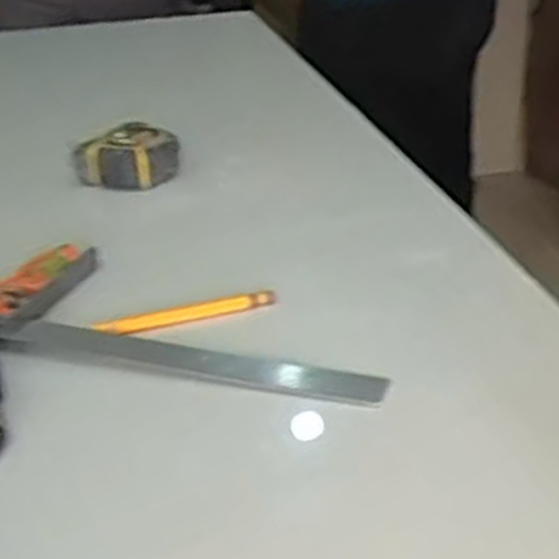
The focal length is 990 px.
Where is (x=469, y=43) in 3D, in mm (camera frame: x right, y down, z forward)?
(299, -370, 1572)

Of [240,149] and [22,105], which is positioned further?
[22,105]

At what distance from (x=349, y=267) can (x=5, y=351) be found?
0.712ft

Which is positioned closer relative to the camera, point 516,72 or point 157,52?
point 157,52

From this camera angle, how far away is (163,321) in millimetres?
553

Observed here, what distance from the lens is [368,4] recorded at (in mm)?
1417

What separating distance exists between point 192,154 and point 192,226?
129 mm

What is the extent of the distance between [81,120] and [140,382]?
67.8 centimetres

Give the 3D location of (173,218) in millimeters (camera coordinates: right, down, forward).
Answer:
(-75, -43, 706)

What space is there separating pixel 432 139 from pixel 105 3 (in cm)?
62.9

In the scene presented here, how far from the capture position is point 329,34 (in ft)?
4.645

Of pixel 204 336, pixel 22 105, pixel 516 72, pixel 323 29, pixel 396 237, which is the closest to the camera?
pixel 204 336

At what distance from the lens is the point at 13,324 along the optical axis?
1.772ft

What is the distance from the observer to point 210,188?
0.739 metres

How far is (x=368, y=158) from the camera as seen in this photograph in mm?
747

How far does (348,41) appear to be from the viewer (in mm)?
1443

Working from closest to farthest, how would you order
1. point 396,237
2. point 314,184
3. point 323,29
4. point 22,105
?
point 396,237, point 314,184, point 22,105, point 323,29

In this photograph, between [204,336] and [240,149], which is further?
[240,149]

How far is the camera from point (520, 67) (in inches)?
109.90

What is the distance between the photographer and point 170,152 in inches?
29.44

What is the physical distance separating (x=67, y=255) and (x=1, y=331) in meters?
0.088

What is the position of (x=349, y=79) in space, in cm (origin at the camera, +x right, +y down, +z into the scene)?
(10.4, -29.7, 148.5)

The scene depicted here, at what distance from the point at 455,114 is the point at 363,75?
0.760ft
